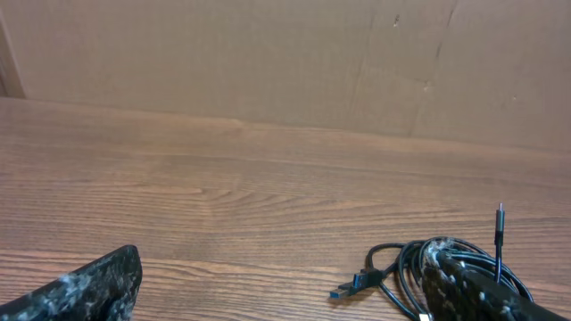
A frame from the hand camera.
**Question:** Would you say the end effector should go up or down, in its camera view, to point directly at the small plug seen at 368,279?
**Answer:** down

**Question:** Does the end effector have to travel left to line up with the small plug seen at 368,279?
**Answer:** nope

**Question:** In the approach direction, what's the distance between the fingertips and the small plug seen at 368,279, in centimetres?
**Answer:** approx. 12.8 cm

